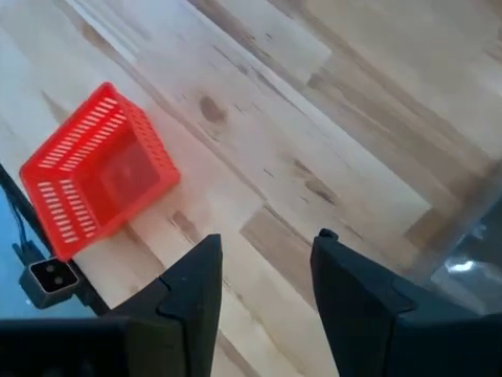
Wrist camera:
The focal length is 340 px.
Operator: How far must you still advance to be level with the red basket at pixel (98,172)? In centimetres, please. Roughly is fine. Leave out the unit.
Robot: 27
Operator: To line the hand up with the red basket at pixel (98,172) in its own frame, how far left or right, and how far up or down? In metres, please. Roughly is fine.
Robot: left by 0.17, down by 0.06
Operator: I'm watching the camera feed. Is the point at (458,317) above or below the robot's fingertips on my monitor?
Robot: below
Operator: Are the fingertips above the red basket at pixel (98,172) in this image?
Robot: no
